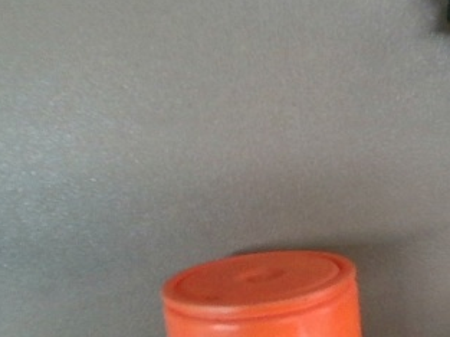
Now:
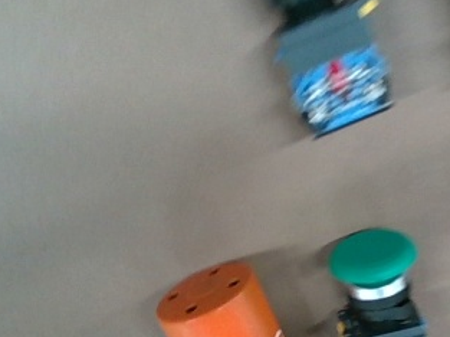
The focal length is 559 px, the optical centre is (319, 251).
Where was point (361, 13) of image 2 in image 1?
out of view
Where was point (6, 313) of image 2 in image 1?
out of view
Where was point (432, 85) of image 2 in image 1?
out of view
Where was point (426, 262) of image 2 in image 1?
out of view
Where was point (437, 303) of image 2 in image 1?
out of view
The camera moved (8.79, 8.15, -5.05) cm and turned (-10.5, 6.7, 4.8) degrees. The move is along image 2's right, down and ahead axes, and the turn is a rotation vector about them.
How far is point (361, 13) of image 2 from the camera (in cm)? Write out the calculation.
Match in image 1: out of view, so can't triangulate
Estimated depth ≈ 19.5 cm
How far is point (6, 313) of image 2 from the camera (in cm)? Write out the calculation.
Match in image 1: out of view, so can't triangulate
Estimated depth ≈ 25.7 cm
